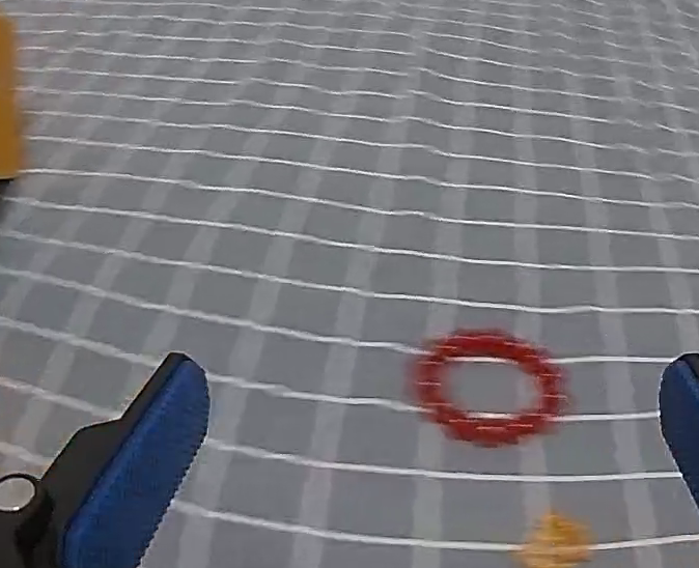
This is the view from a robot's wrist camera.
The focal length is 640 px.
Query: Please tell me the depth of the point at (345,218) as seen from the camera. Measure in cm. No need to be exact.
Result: 41 centimetres.
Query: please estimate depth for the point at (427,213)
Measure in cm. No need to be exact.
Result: 41 centimetres.
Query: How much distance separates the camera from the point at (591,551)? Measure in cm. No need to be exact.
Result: 25 centimetres.
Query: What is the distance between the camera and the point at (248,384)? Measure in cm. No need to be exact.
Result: 32 centimetres.
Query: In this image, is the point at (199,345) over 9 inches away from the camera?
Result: Yes.
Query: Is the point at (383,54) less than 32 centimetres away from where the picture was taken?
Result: No.
